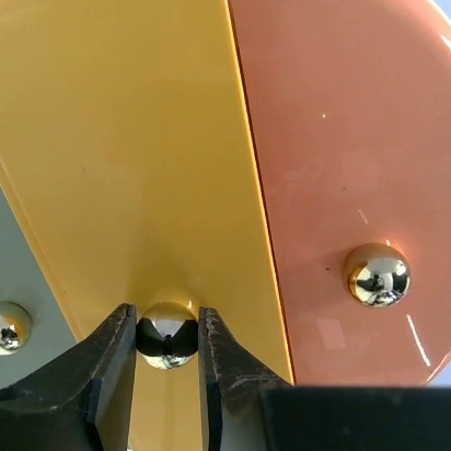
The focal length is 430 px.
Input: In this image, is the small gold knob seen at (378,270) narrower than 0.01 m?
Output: No.
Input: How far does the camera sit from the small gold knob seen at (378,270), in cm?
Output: About 14.8 cm.
